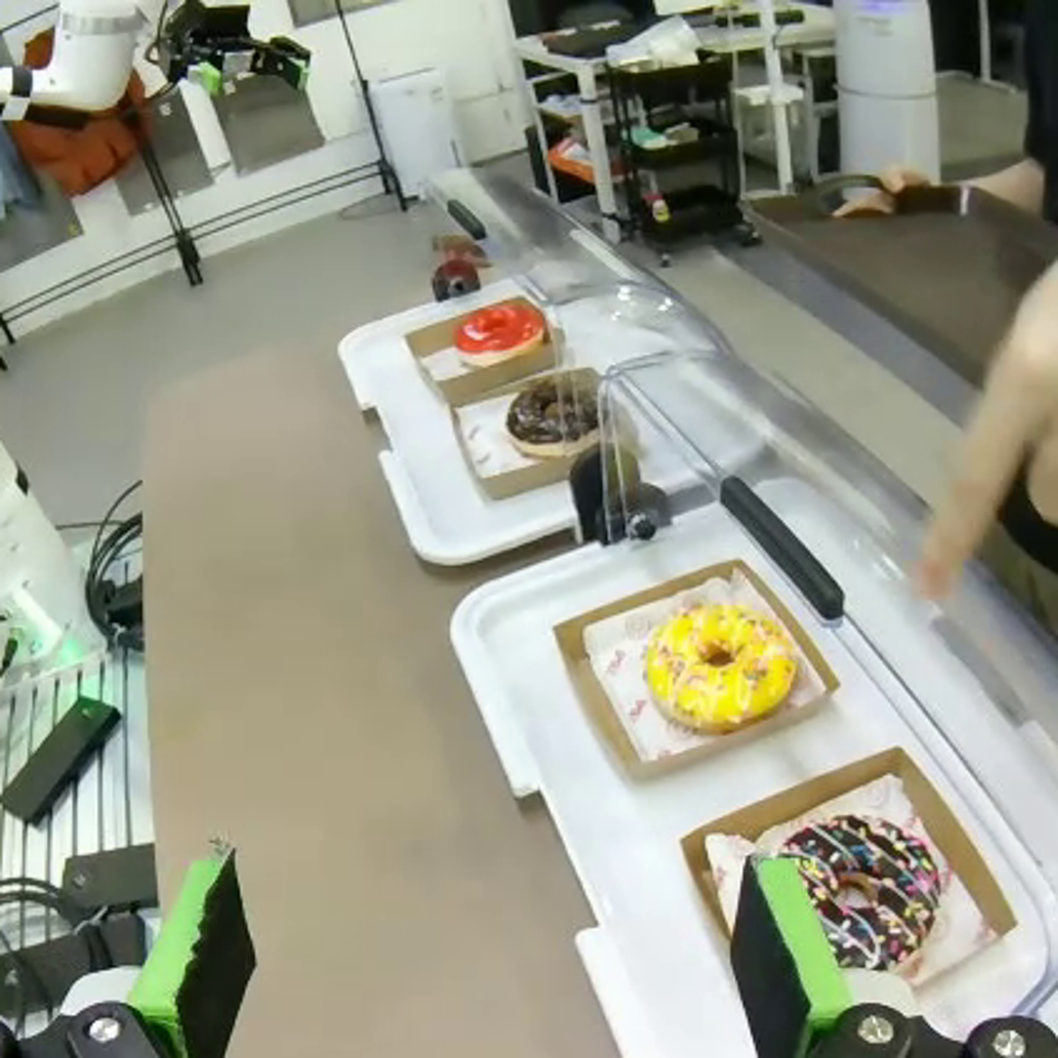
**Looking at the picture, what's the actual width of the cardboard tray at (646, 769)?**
Around 0.150 m across.

